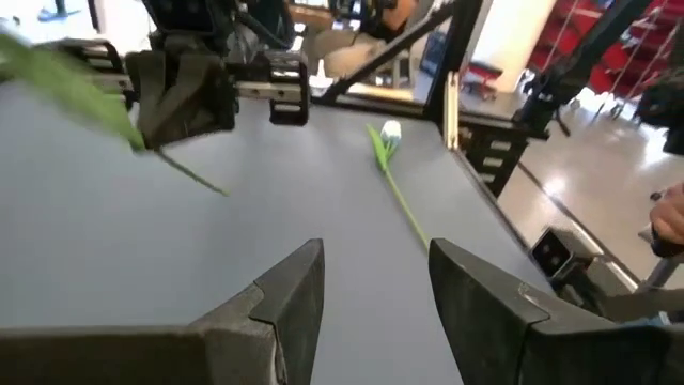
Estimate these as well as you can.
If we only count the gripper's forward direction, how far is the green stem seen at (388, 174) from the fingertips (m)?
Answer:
0.395 meters.
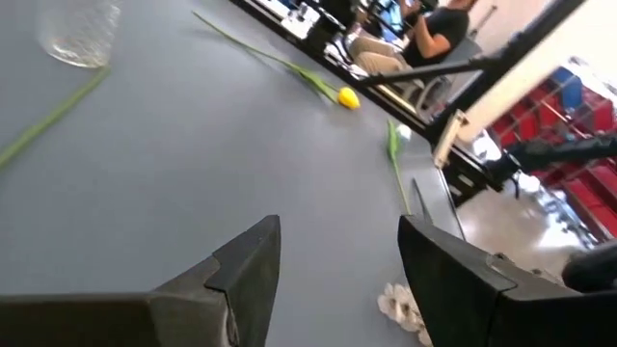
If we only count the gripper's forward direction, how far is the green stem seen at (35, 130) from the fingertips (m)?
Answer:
0.134 meters.
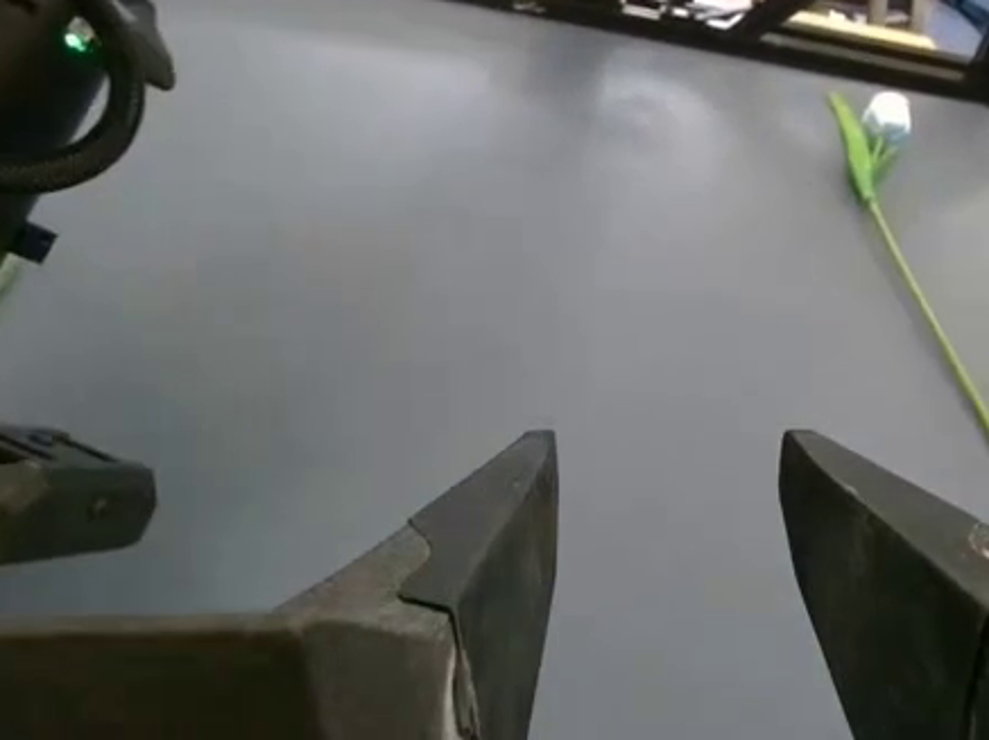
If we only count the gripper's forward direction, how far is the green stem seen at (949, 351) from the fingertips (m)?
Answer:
0.250 meters.
